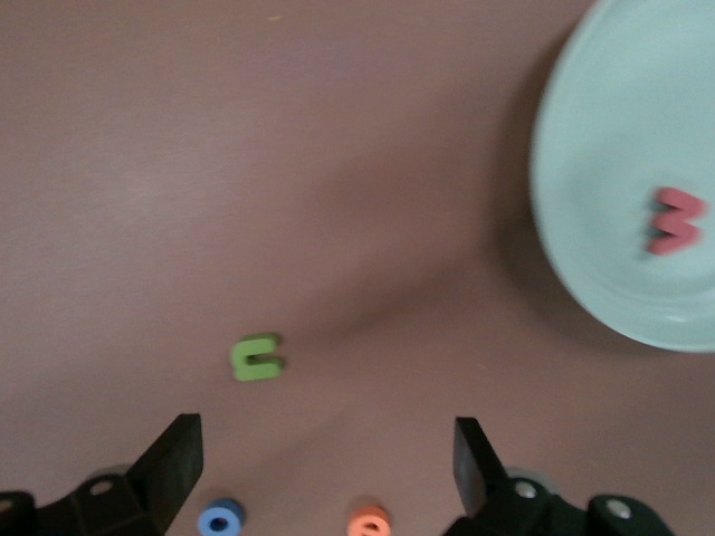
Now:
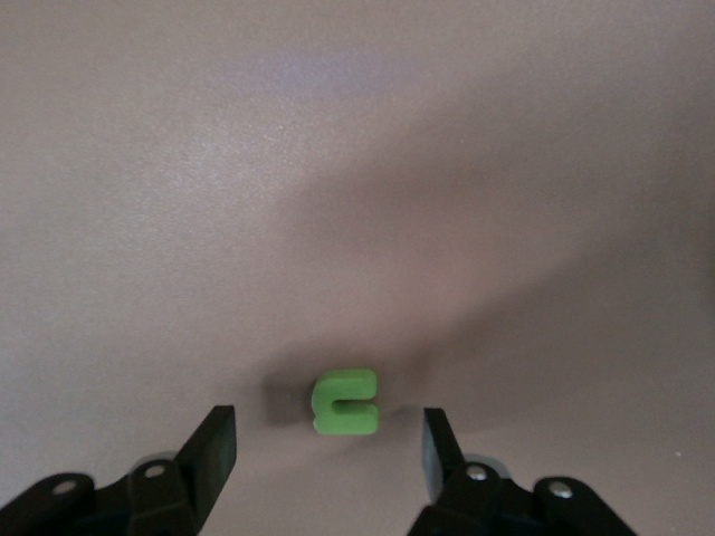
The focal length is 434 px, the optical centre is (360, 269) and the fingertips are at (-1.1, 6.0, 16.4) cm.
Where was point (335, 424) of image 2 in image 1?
[249, 373]
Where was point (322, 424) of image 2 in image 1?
[239, 374]
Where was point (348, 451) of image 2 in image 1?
[259, 391]
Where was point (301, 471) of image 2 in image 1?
[228, 410]
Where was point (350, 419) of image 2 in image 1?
[259, 368]
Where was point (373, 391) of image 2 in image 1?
[274, 347]
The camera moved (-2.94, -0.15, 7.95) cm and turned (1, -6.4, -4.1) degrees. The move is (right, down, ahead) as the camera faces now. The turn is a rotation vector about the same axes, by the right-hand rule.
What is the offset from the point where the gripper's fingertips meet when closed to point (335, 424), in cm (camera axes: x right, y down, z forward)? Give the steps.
In image 1: (249, 373)
Lens distortion: small
With the camera's turn undone = (249, 373) rotated by (-1, 6.4, 4.1) degrees = (292, 372)
Disparity in y = 372 − 424 = -52 px
Pixels from centre = 372 − 269 = 103 px
Depth = (focal length × move down − pixels from centre × move ahead) / disparity = (434 × (-0.15) − 103 × 7.95) / (-52) = (-65.1 − 818.85) / (-52) = -883.95 / (-52) = 17.0 cm
Right of the camera = (x − centre x) × depth / focal length = (335 − 360) × 17.0 / 434 = -1.0 cm
Down from the camera = (y − centre y) × depth / focal length = (424 − 269) × 17.0 / 434 = 6.1 cm
Offset = (right, down, depth) − fingertips = (-1.0, 6.1, 17.0) − (-1.1, 6.0, 16.4) = (0.1, 0.1, 0.6) cm
Between the fingers? maybe
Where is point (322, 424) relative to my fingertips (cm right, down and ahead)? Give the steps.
In image 1: (239, 374)
Lens distortion: small
With the camera's turn undone = (239, 374) rotated by (-1, 6.4, 4.1) degrees = (282, 372)
Disparity in y = 372 − 424 = -52 px
Pixels from centre = 372 − 269 = 103 px
Depth = (focal length × move down − pixels from centre × move ahead) / disparity = (434 × (-0.15) − 103 × 7.95) / (-52) = (-65.1 − 818.85) / (-52) = -883.95 / (-52) = 17.0 cm
Right of the camera = (x − centre x) × depth / focal length = (322 − 360) × 17.0 / 434 = -1.5 cm
Down from the camera = (y − centre y) × depth / focal length = (424 − 269) × 17.0 / 434 = 6.1 cm
Offset = (right, down, depth) − fingertips = (-1.5, 6.1, 17.0) − (-1.1, 6.0, 16.4) = (-0.4, 0.1, 0.6) cm
Between the fingers? maybe
